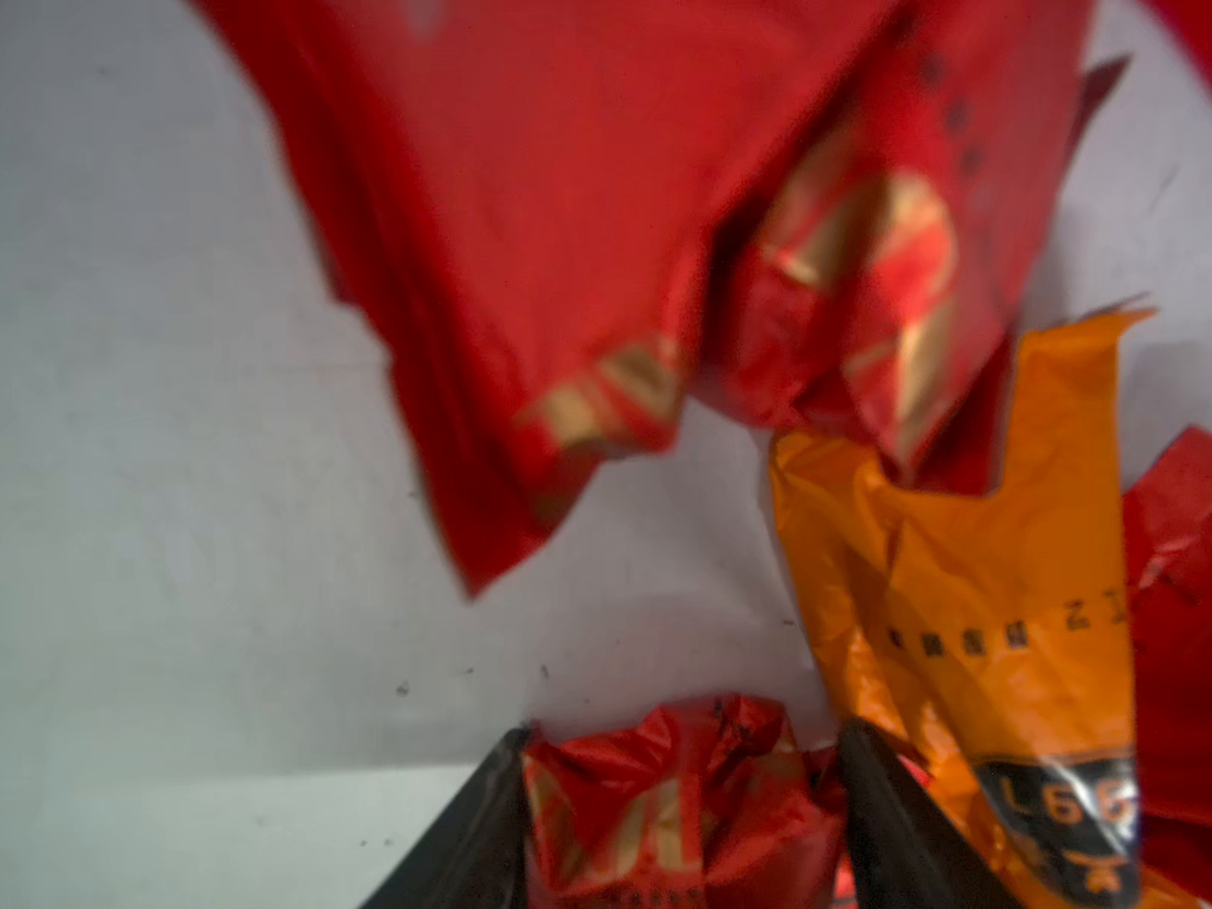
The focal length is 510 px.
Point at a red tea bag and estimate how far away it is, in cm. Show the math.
Pixel: (670, 793)
Opposite edges: (529, 801), (841, 801)
Size in pixels = 841 - 529 = 312 px
Real size ≈ 5.2 cm
Distance = focal length * real size / size in pixels = 510 * 5.2 / 312 = 8.5 cm
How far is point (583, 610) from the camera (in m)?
0.085
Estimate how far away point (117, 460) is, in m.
0.065
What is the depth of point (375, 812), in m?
0.094
